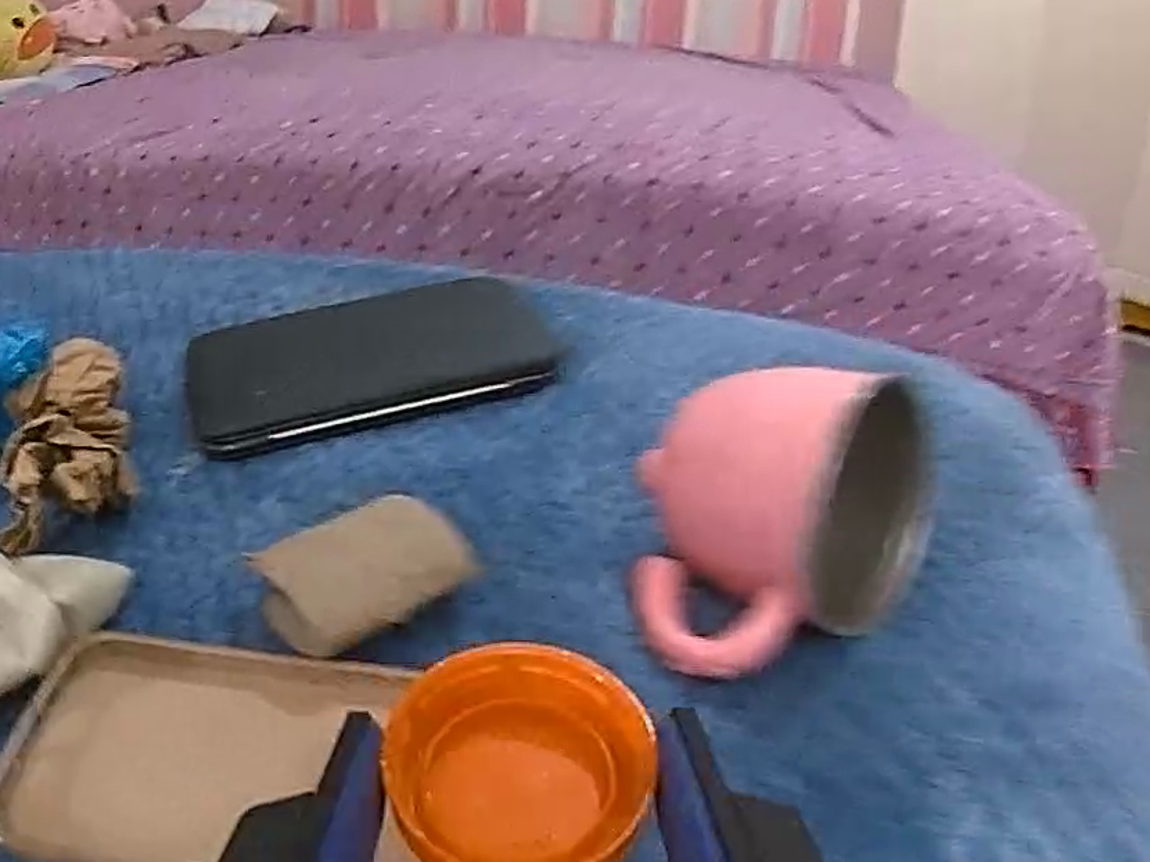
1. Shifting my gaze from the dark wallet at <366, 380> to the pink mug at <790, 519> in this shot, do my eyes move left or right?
right
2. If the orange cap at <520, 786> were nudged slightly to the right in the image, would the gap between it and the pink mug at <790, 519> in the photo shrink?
yes
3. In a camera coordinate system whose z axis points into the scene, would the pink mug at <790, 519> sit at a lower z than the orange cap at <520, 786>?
no
